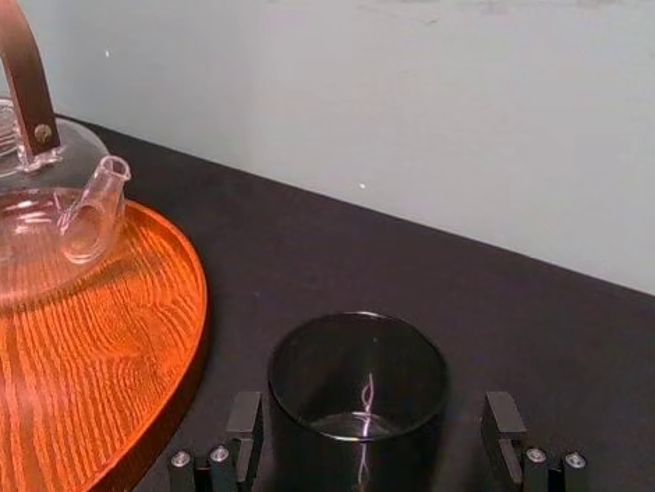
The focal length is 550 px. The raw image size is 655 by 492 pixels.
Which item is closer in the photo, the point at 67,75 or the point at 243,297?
the point at 243,297

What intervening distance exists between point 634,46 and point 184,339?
0.973 feet

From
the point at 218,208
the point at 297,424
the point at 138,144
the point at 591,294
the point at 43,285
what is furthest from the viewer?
the point at 138,144

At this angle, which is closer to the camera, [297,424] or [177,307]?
[297,424]

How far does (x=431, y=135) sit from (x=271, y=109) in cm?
14.4

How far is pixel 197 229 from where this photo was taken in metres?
0.411

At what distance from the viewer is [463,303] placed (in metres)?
0.334

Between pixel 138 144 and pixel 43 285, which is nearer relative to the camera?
pixel 43 285

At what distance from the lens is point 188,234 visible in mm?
402

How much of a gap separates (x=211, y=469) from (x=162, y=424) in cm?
9.9

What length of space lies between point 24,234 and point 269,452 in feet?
0.563

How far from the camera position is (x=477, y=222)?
39.9cm

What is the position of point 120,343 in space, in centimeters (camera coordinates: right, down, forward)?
(-10.9, 5.1, 29.4)

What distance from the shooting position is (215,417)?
0.256 meters

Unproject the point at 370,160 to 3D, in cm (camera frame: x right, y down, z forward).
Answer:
(3.3, -6.6, 42.7)

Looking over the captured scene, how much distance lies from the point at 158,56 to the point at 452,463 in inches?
17.05

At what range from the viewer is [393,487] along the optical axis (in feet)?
0.626

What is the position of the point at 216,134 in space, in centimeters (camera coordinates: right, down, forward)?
(-10.1, -10.2, 50.5)

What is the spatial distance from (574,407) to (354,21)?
28.6 cm

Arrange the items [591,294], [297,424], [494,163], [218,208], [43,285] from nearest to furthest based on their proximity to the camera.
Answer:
[297,424], [43,285], [591,294], [494,163], [218,208]

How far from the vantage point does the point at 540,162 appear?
1.164 ft

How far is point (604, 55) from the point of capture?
30.8cm

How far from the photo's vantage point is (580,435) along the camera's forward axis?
24.6cm
